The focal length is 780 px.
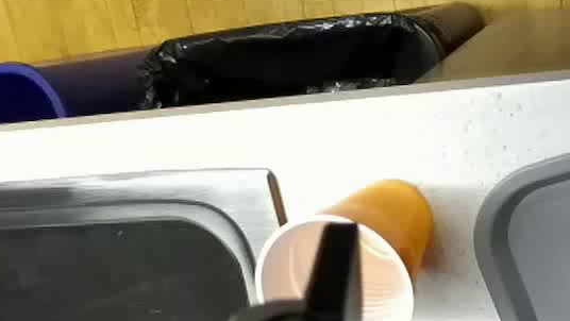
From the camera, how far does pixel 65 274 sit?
0.73 metres

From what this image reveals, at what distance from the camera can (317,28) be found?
2.952ft

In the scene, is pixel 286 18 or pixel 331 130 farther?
pixel 286 18

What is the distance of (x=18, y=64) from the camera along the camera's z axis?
110.6 cm

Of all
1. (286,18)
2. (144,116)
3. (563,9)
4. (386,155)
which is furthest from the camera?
(286,18)

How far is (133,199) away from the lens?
62.1 centimetres

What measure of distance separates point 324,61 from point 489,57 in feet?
0.67

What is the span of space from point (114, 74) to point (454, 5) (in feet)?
1.77

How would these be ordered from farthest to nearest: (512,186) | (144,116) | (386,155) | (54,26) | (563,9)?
1. (54,26)
2. (563,9)
3. (144,116)
4. (386,155)
5. (512,186)

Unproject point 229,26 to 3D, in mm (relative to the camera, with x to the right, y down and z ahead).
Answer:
(-100, -255, 1517)

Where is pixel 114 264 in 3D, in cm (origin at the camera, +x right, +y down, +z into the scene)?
(-14.4, 9.0, 71.1)

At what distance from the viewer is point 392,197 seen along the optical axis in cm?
49.4

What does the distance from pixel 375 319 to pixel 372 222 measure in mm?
72

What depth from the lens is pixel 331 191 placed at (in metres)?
0.55

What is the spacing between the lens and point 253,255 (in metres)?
0.59

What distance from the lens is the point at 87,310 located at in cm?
73.8

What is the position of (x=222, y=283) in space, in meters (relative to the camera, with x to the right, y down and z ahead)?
(-0.050, 0.105, 0.680)

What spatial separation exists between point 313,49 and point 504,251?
0.47 m

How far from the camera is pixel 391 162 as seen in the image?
1.719 feet

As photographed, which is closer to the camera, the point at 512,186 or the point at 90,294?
the point at 512,186

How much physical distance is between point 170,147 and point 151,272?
155 millimetres

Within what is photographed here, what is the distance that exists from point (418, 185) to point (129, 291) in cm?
31.3
